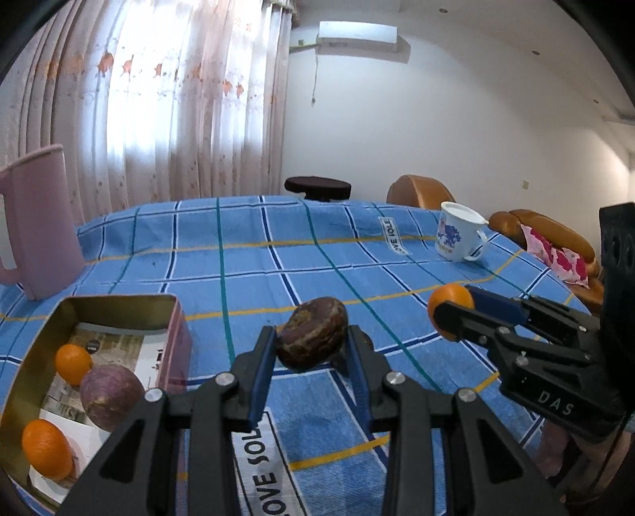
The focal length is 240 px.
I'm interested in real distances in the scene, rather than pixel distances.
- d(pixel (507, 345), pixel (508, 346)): 0.1 cm
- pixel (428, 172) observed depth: 213.7 cm
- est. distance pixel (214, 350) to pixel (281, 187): 244.5 cm
